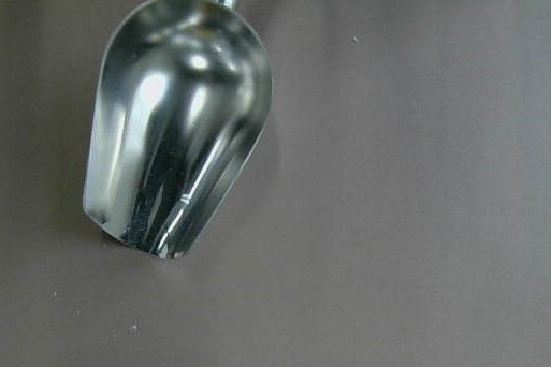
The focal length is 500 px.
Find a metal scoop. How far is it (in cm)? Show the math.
Location: (184, 88)
Edges: (94, 110), (260, 131)
Apparent size = sqrt((260 - 94)^2 + (131 - 110)^2) = 167 px
Actual size ≈ 9.3 cm
Depth = focal length * actual size / apparent size = 500 * 9.3 / 167 = 27.8 cm
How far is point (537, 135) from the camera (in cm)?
31.3
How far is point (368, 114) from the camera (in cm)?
31.3
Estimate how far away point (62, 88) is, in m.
0.313
